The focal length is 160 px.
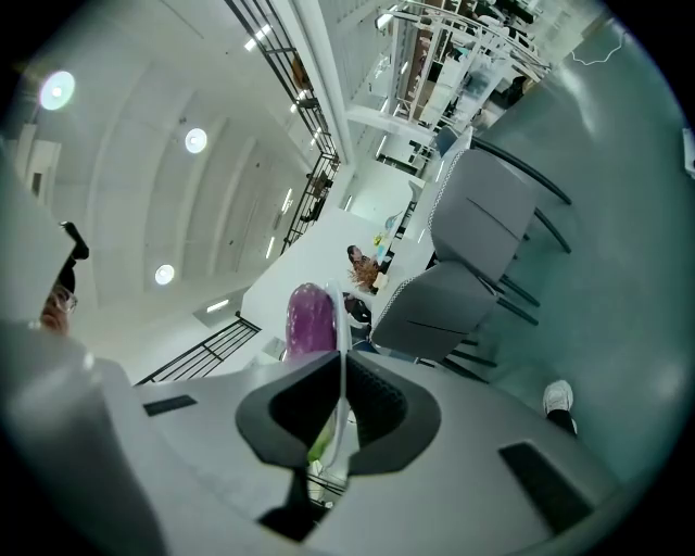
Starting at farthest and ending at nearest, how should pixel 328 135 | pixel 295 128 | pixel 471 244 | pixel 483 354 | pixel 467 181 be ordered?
1. pixel 295 128
2. pixel 328 135
3. pixel 483 354
4. pixel 471 244
5. pixel 467 181

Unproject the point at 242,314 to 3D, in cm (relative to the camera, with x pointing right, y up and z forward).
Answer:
(-324.9, -128.1, 461.1)

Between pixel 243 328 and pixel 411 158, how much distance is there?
1011.1cm

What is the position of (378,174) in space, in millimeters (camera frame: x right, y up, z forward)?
(1295, 3920, 5795)

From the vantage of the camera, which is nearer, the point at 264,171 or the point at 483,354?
the point at 483,354

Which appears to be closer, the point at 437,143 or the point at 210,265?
the point at 437,143

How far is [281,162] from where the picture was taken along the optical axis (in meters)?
6.11

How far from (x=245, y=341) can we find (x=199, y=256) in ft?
12.05

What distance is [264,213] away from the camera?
6886 mm

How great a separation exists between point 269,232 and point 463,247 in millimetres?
8958

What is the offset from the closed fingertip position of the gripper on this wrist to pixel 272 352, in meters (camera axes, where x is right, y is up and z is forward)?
(-2.297, -2.412, 4.496)

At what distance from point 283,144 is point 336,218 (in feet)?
14.48

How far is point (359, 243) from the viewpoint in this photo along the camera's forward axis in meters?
3.69

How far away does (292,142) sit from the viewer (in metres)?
5.01

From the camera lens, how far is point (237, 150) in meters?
4.11

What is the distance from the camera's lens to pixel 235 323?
4551mm

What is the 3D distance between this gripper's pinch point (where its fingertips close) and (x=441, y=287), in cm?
47.3

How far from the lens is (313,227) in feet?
12.56

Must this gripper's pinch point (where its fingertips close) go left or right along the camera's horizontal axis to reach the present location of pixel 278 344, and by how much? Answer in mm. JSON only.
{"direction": "left", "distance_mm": 2184}

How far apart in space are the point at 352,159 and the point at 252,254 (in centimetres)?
624.6

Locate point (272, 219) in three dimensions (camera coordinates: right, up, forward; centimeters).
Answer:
(-367.8, 270.9, 758.7)

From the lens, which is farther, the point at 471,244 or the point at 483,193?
the point at 471,244

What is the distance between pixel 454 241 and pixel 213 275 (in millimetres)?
7931

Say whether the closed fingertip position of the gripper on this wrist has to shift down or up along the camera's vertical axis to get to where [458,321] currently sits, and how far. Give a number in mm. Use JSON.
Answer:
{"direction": "down", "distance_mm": 124}

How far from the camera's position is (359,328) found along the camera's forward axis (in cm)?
370.8

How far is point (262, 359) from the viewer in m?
3.69

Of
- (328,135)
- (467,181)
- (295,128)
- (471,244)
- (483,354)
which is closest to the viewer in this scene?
(467,181)
